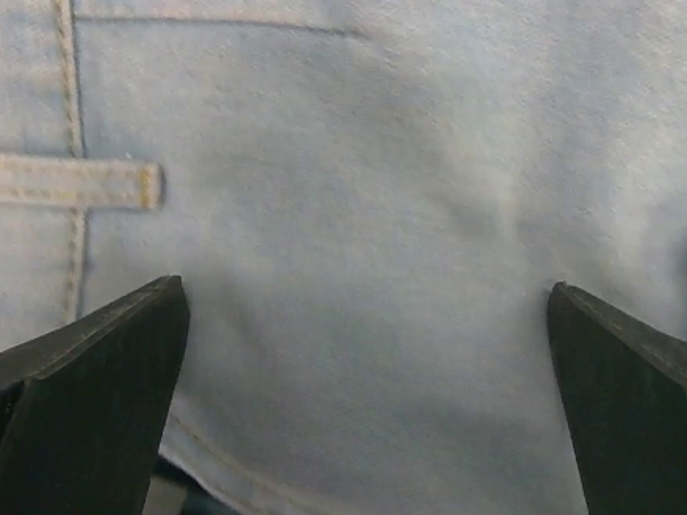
- How far does the camera sit from the surface at column 370, row 102 in metres?
- 0.134 m.
- If you stretched a string from the surface at column 399, row 302 straight to the surface at column 263, row 169, how long would it be in metres?
- 0.044 m.
- Report the point-to-point distance between the surface at column 410, row 363 and the surface at column 382, row 57. Give it in metres.
- 0.069 m.
- What depth does the camera see the surface at column 263, row 169 at in metres?
- 0.143 m.
